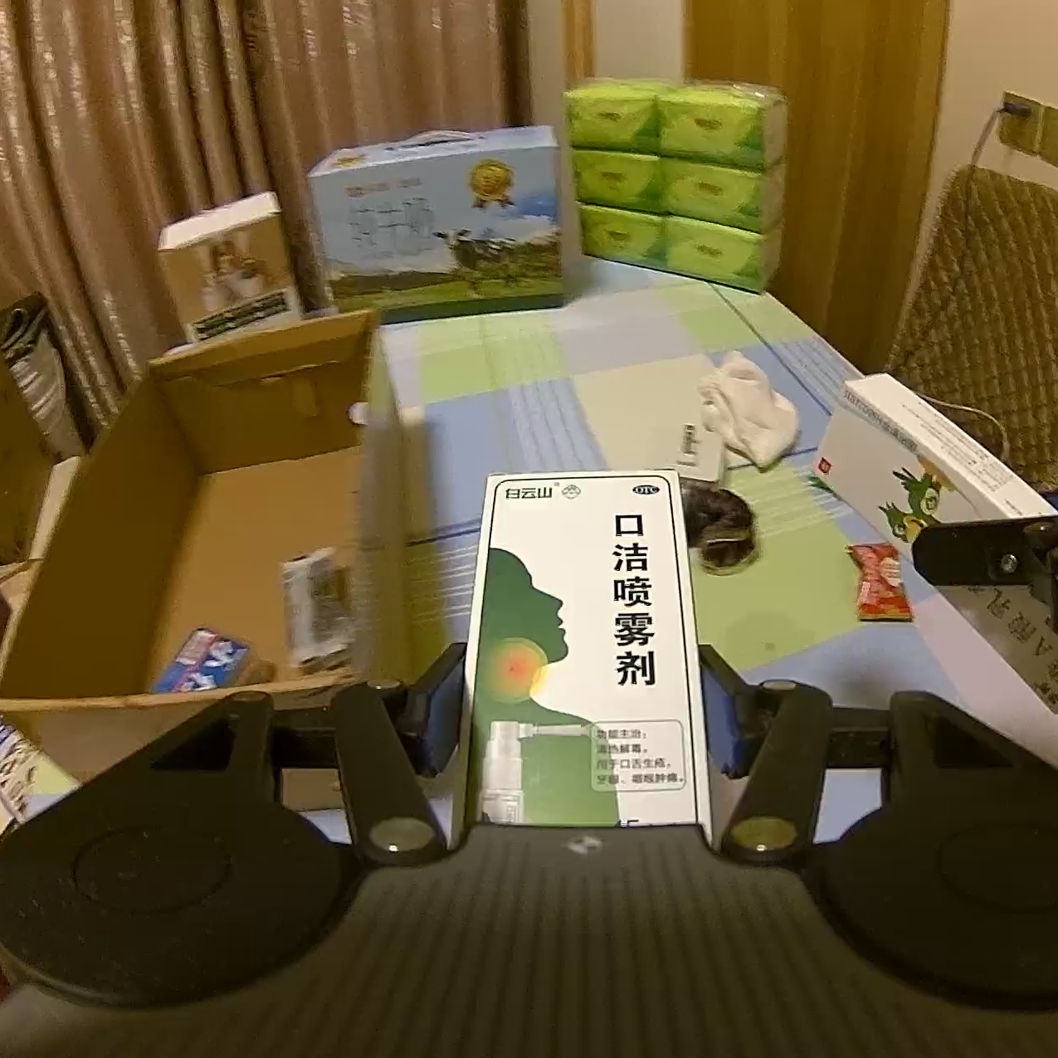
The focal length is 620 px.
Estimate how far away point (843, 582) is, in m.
0.410
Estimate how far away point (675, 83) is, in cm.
63.1
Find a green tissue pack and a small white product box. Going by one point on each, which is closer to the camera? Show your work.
Green tissue pack: pixel (616, 179), depth ≈ 72.1 cm
Small white product box: pixel (584, 681), depth ≈ 13.4 cm
Compare the depths: 13.4 < 72.1
Closer to the camera: small white product box
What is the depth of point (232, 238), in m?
0.521
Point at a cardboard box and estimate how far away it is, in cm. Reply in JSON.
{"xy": [225, 261], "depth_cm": 53.2}
